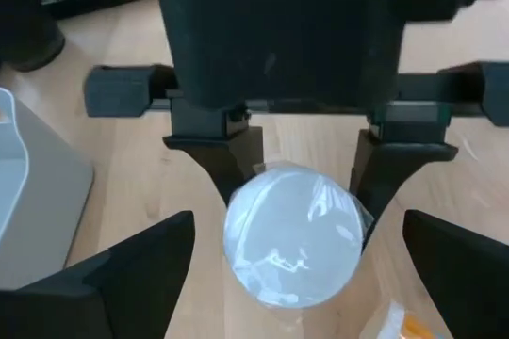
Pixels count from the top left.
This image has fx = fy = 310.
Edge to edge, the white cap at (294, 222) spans 1.7 in.
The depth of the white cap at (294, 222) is 3.9 in.
